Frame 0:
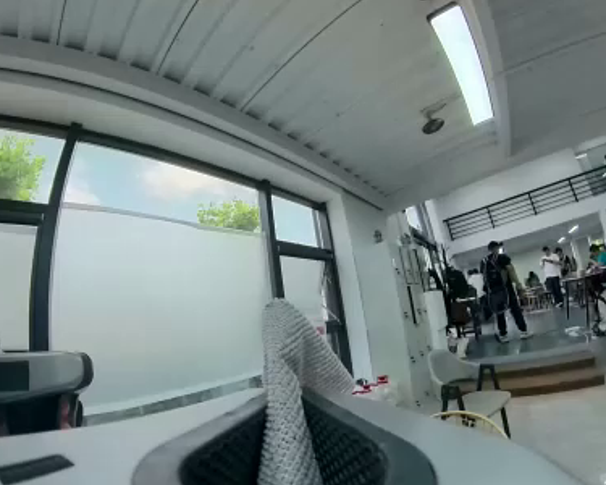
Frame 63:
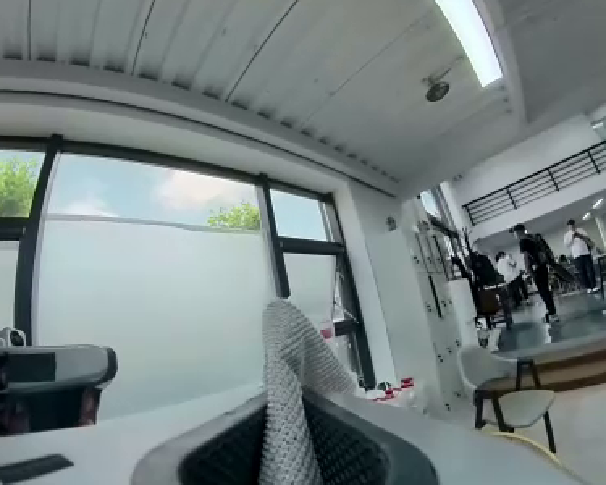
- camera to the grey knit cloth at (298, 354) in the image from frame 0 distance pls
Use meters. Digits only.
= 0.11
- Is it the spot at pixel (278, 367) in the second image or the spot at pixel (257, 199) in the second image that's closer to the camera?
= spot at pixel (278, 367) in the second image
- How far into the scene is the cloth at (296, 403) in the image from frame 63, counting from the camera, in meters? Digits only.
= 0.09
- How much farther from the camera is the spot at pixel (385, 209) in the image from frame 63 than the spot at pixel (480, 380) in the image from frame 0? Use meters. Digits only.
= 1.81
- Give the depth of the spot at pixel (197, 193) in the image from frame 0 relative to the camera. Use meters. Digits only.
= 1.93
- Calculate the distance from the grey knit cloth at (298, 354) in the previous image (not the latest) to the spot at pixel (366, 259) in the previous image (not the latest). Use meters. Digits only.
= 2.65
